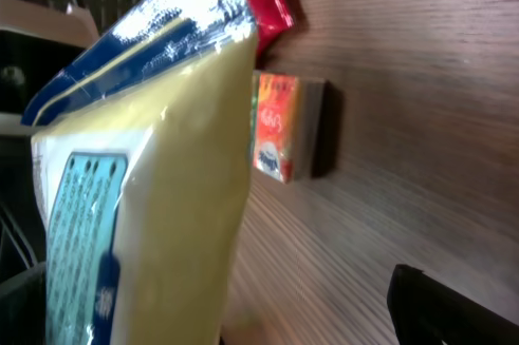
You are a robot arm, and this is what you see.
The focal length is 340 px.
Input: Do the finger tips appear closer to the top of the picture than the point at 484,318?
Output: yes
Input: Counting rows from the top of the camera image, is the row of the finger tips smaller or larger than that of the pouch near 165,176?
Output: larger
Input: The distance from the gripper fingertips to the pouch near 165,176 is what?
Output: approximately 0.045 m
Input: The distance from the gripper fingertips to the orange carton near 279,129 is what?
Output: approximately 0.157 m
